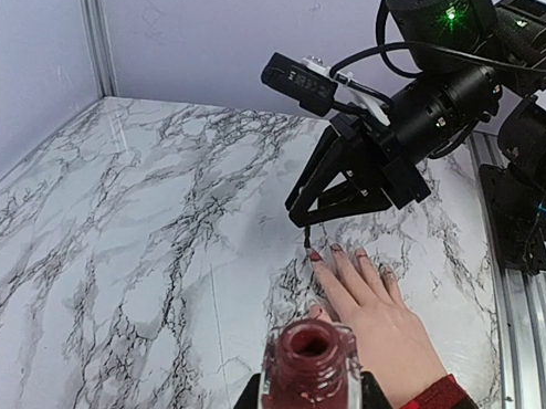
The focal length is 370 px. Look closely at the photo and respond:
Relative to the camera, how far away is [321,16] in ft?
1.794

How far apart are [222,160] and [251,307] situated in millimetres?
241

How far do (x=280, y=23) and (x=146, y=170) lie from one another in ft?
1.058

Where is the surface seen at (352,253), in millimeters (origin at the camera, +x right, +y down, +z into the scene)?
(82, 52, 382)

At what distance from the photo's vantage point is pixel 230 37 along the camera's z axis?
2.013ft

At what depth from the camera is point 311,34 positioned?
57.1cm

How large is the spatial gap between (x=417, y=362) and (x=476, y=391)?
0.075m

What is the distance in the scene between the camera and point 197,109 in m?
0.640

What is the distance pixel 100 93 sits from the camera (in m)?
0.739

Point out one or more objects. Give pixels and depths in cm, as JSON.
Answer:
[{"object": "outermost fingernail", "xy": [316, 255], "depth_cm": 35.2}, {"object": "open dark-red polish bottle", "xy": [311, 387], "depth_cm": 6.6}]

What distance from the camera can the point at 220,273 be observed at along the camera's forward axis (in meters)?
0.370

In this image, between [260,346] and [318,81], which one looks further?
[260,346]

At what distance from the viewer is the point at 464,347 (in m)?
0.289

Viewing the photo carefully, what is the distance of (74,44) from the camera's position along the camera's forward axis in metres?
0.629

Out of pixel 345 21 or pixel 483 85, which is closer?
pixel 483 85

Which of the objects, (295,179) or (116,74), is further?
(116,74)

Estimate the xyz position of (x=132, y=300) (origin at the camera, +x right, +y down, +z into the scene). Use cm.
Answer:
(-14.0, 9.4, 34.4)

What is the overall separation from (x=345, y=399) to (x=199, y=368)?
0.847ft
